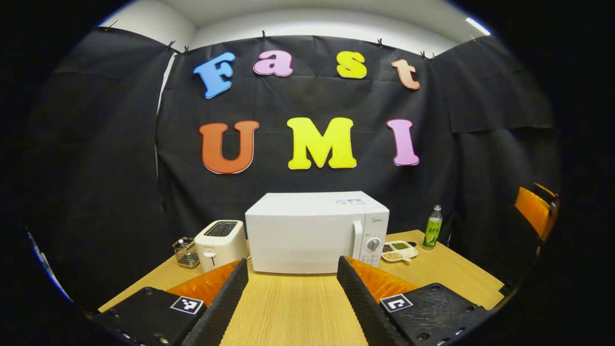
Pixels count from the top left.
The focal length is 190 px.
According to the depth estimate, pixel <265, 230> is 45cm from the camera.
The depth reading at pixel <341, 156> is 88cm.
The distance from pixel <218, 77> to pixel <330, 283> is 118cm.
